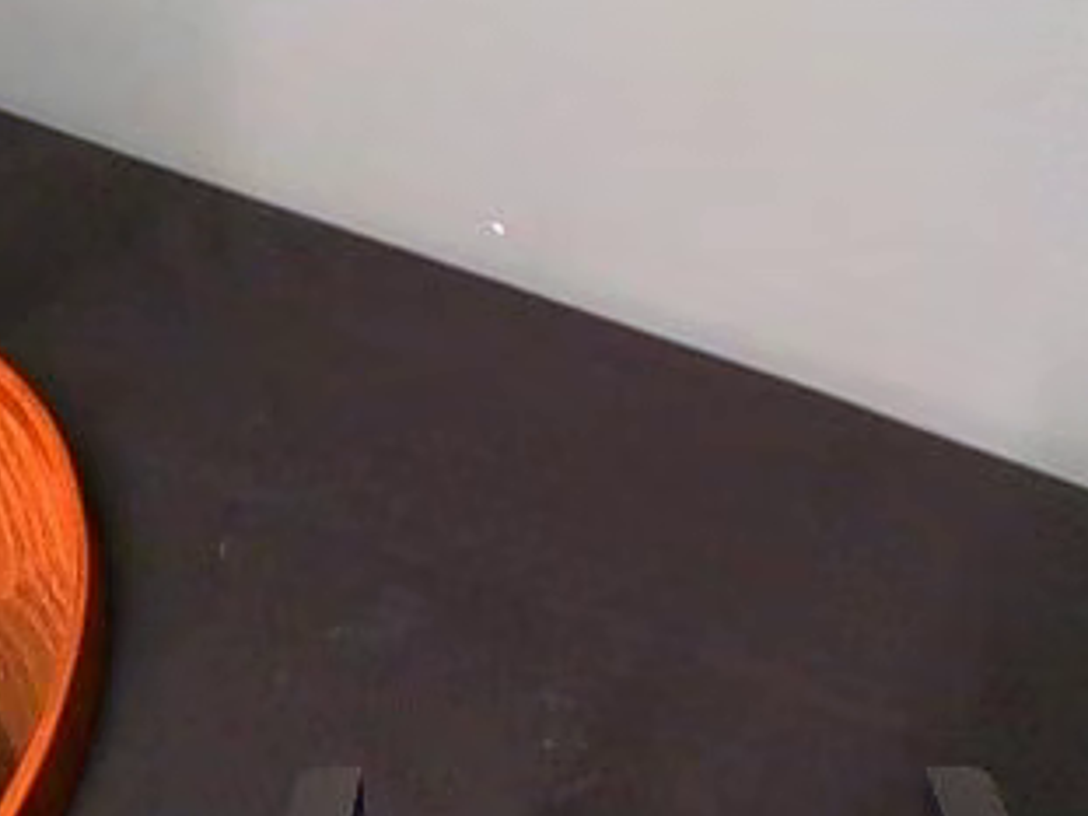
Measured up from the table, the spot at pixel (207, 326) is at 0.0 cm.
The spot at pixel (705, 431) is 0.0 cm above the table.
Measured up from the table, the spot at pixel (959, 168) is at 8.0 cm.
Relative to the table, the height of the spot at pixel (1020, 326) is 4.0 cm.
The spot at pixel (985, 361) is 2.5 cm above the table.
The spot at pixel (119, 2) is 6.1 cm above the table.
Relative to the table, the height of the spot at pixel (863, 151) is 7.8 cm.
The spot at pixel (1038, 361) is 3.0 cm above the table.
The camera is 25.5 cm above the table.
